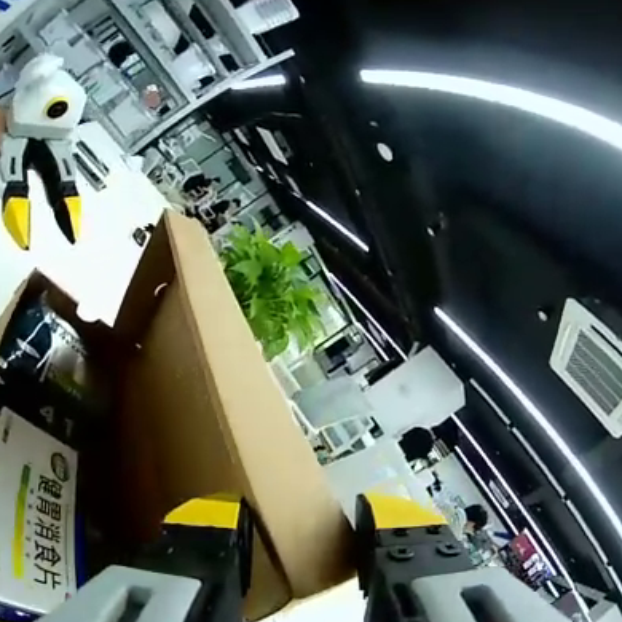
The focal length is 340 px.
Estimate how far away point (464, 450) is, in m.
4.917
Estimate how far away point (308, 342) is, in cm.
84.0
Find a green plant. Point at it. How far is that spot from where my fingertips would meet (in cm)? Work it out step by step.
Where the fingertips would meet: pixel (322, 478), depth: about 12.8 cm
Green plant: pixel (278, 300), depth: about 77.5 cm
Forward = object depth - fingertip depth = 77.5 - 12.8 = 64.7 cm
Right of the fingertips: about -5.0 cm
Down from the fingertips: about -15.1 cm
Total distance = sqrt(forward^2 + right^2 + down^2) = sqrt(64.7^2 + (-5.0)^2 + (-15.1)^2) = 66.6 cm
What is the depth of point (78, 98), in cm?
20.4
